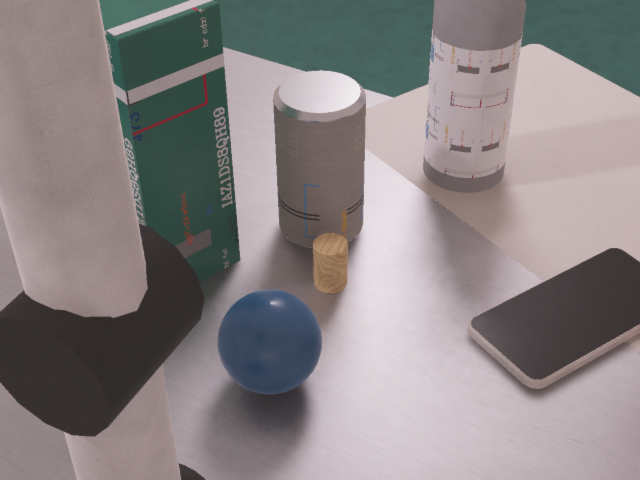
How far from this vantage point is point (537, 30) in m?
2.918

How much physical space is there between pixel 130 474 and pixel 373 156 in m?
0.446

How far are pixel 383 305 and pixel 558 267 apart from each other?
0.138m

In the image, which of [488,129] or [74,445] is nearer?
[74,445]

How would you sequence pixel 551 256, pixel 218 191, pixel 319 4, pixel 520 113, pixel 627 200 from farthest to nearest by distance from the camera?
pixel 319 4, pixel 520 113, pixel 627 200, pixel 551 256, pixel 218 191

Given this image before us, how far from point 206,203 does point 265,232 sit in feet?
0.299

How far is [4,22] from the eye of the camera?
308mm

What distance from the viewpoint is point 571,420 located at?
611 millimetres

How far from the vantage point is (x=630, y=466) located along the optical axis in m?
0.583

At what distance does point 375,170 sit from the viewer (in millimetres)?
823

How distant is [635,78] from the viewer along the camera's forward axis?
2692 millimetres

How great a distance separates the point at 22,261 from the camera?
14.88 inches

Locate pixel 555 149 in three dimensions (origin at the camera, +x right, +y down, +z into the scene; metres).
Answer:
(0.205, -0.079, 0.844)

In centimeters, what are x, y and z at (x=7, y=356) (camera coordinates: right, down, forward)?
(-13.0, 4.9, 40.5)

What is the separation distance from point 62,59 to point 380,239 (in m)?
0.454

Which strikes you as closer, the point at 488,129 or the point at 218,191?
the point at 218,191

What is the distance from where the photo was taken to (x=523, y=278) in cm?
71.5
